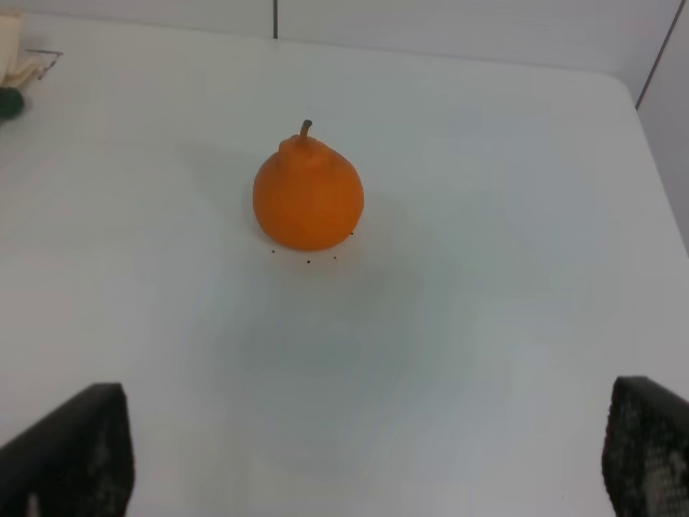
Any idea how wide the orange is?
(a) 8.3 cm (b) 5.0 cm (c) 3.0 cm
a
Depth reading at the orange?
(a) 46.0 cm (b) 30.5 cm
a
